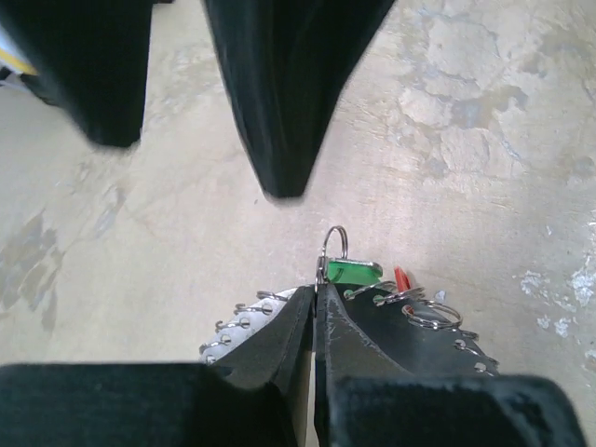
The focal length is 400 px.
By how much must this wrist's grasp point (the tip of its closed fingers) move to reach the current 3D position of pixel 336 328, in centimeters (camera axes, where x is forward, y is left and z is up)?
(-5.0, -0.2, 0.1)

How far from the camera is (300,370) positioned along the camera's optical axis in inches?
3.22

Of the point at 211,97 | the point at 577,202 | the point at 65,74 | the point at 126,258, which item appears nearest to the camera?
the point at 65,74

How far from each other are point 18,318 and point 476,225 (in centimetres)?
33.0

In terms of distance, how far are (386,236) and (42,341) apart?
0.251 metres

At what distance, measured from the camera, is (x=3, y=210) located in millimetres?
384

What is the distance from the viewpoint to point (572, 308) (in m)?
0.180

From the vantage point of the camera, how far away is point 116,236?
31.6 cm

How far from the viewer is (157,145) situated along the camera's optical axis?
0.345m

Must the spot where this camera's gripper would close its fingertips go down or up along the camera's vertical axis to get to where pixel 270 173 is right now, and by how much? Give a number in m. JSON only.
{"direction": "up", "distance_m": 0.037}

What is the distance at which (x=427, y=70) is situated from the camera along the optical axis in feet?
0.905

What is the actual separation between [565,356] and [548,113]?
14.3 centimetres

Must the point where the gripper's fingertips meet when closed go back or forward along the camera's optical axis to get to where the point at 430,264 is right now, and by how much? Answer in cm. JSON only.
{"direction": "forward", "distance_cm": 6.8}

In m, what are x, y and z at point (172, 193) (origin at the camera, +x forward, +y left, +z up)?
(0.315, 0.094, 0.023)

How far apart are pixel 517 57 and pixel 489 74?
0.022 meters

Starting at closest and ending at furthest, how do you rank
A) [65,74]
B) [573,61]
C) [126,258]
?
[65,74] < [573,61] < [126,258]

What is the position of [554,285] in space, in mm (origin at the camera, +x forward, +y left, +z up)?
(187, -128, -31)

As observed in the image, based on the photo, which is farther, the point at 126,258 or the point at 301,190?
the point at 126,258

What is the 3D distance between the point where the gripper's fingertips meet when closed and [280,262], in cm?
10.6

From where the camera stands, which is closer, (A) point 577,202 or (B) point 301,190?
(B) point 301,190

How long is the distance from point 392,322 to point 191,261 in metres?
0.169

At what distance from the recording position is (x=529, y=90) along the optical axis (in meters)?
0.239

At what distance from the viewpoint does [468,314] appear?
19.7 cm

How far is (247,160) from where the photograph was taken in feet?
0.989

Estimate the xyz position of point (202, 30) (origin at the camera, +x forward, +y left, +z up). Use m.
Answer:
(0.398, 0.091, 0.187)

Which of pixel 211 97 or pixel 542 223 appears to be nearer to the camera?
pixel 542 223

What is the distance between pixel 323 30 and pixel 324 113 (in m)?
0.018
